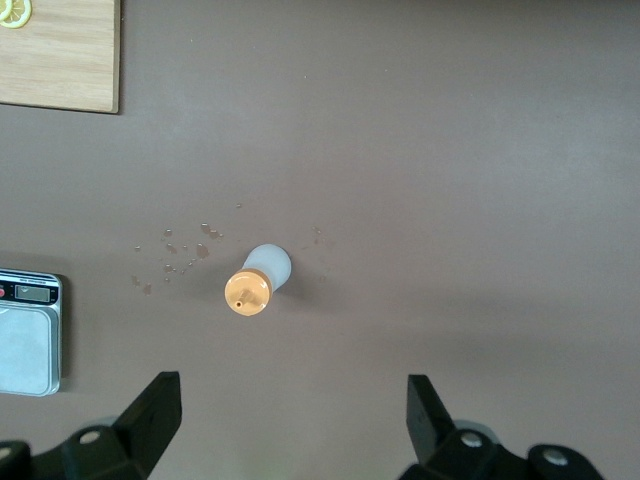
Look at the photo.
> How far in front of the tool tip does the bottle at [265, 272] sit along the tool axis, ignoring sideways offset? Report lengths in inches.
About 12.7 inches.
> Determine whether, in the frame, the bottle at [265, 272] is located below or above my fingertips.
The bottle at [265, 272] appears above the fingertips in the frame.
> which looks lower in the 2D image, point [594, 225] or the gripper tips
The gripper tips are lower in the 2D image.
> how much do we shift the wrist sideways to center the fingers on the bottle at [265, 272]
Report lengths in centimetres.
Roughly 5.7 centimetres left.
